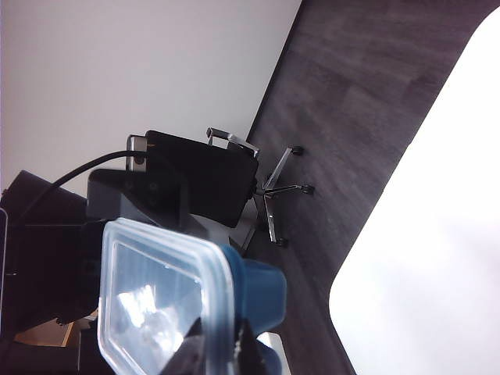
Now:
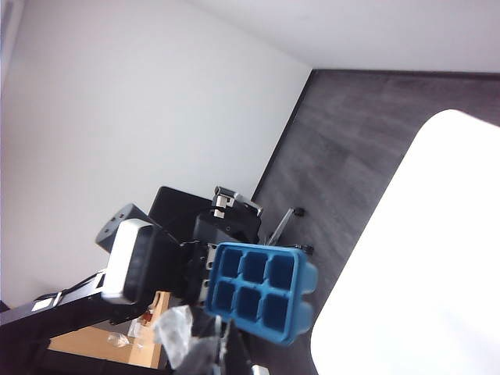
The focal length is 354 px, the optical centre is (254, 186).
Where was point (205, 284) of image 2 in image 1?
moved
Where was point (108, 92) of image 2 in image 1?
[81, 28]
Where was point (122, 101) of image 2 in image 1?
[97, 37]
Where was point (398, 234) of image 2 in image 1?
[447, 173]
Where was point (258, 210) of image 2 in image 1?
[254, 151]
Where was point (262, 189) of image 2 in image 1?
[257, 128]
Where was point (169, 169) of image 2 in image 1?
[156, 112]
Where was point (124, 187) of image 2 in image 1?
[111, 134]
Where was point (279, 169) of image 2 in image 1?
[274, 107]
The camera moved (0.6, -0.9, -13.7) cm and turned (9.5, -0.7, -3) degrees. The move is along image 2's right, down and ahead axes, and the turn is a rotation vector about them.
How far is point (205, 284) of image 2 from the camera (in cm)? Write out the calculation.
Match in image 1: it moved, so can't triangulate
Depth ~ 33.8 cm
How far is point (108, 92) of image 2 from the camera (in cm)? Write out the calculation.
Match in image 1: (81, 28)
Lens distortion: small
Without the rotation = (81, 28) rotated by (-9.5, 0.7, 3) degrees = (103, 87)
Disparity in x = 103 - 108 = -5 px, too small to triangulate
Depth ~ 305.3 cm
